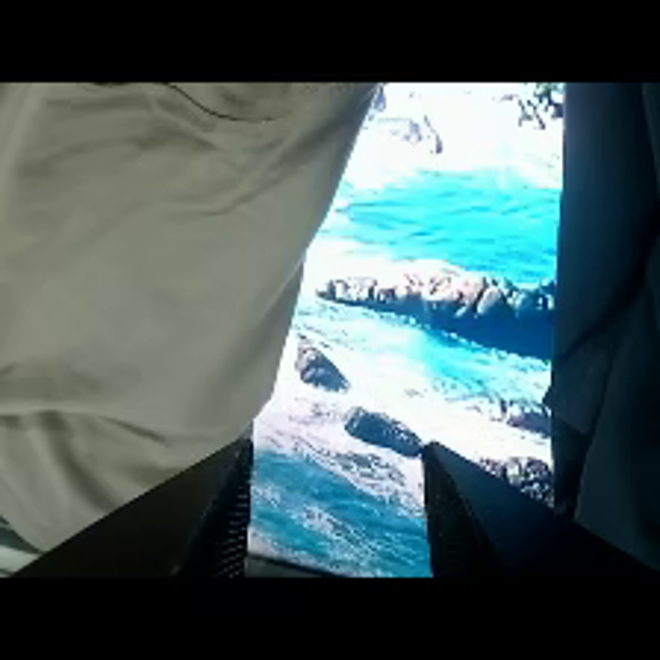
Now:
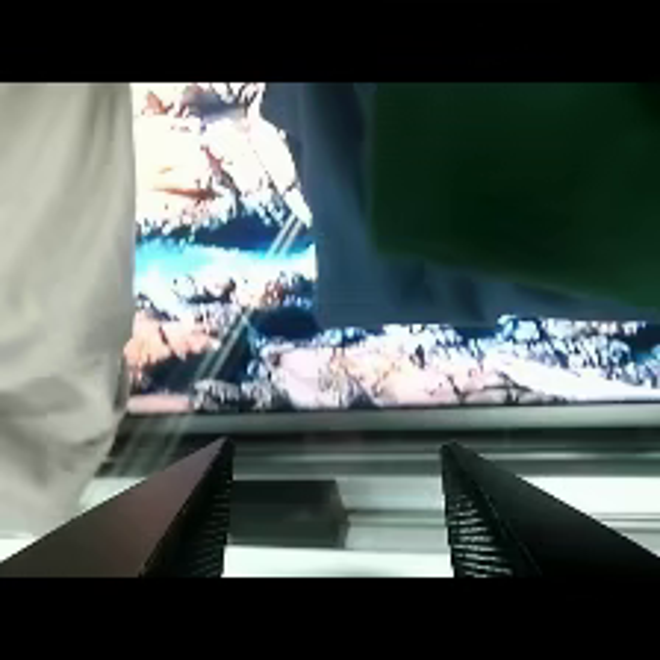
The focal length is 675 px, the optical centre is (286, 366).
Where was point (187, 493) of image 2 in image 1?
on the gripper
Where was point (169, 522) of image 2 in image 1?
on the gripper
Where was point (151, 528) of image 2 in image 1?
on the gripper
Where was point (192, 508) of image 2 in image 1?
on the gripper
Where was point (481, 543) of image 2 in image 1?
on the gripper
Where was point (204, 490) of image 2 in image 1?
on the gripper
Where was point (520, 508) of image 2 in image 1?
on the gripper
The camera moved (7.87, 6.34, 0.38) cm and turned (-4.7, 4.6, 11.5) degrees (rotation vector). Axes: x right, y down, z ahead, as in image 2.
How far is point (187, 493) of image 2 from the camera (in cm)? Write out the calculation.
In image 1: it moves with the camera, so can't triangulate
Estimated depth ≈ 13.8 cm
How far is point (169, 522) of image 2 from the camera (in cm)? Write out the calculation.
In image 1: it moves with the camera, so can't triangulate
Estimated depth ≈ 12.9 cm
